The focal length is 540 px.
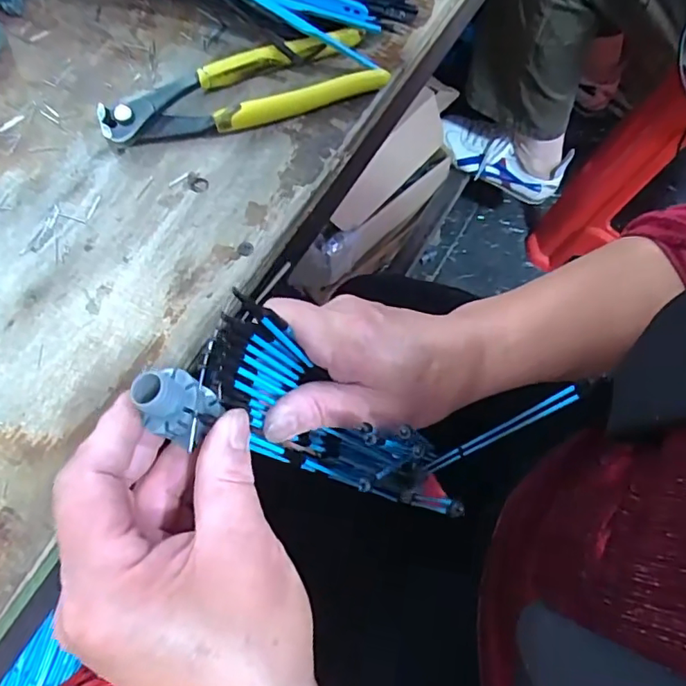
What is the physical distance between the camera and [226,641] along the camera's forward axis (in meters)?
0.16

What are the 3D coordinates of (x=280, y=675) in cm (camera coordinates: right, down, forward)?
(-1.9, 9.9, 16.2)

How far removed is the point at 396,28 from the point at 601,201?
75.5 cm

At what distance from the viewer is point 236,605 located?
16.3 cm

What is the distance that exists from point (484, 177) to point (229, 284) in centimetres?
84.3

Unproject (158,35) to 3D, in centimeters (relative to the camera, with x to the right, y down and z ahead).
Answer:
(-11.8, -19.6, 34.6)

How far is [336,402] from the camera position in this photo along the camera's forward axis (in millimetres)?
240

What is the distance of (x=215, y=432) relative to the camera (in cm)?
19.5

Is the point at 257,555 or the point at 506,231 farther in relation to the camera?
the point at 506,231

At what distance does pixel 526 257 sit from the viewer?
1.18m

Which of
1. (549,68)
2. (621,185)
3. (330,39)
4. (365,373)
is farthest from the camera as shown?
(621,185)

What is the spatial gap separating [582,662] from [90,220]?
299 mm

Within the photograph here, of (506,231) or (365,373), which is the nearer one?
(365,373)

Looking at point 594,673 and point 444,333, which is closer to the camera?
point 594,673

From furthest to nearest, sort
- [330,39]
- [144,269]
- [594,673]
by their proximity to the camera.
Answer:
[330,39]
[144,269]
[594,673]

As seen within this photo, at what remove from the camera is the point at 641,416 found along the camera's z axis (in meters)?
0.21

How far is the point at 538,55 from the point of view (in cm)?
72.2

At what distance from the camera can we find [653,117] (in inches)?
34.50

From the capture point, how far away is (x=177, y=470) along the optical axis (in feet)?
0.68

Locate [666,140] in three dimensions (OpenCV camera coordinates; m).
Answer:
(0.495, -0.310, 0.831)

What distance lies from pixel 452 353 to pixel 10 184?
26.0 cm

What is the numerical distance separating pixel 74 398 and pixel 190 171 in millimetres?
141

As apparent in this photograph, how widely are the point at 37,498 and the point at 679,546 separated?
0.839 feet
